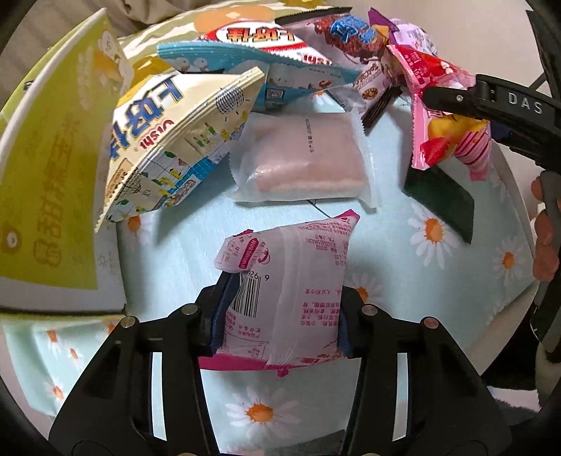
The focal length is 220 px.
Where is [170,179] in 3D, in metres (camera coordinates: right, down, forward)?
(-0.065, -0.023, 0.117)

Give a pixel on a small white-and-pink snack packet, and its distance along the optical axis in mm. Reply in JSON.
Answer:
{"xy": [287, 291], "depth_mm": 88}

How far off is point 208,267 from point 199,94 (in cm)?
11.0

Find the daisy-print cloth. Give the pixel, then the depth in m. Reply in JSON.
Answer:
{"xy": [403, 266], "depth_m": 0.150}

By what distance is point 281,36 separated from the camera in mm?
110

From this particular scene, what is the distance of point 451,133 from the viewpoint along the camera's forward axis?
111 mm

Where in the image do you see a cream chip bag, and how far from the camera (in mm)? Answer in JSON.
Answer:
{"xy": [168, 140], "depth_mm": 93}

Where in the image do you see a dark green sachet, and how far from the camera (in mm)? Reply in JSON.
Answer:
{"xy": [442, 200], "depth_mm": 162}

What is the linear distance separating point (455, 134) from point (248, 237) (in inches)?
6.20

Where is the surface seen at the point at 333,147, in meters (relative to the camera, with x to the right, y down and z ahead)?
(0.039, -0.050, 0.147)

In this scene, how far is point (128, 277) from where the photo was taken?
13.7 centimetres

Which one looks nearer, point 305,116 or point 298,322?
point 298,322

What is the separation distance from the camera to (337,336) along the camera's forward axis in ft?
0.27

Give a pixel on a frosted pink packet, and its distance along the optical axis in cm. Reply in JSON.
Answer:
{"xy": [308, 161], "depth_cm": 14.1}

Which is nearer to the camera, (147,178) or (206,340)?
(206,340)

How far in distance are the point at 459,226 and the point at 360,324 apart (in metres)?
0.17

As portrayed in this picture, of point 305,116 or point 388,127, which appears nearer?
point 305,116

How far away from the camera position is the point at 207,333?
0.07 metres

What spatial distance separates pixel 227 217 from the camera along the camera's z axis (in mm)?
154

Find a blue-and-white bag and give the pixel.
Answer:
(261, 64)

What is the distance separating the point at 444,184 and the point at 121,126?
263 mm

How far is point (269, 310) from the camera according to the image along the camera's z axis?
8.7 centimetres

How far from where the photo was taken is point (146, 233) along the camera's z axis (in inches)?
5.83
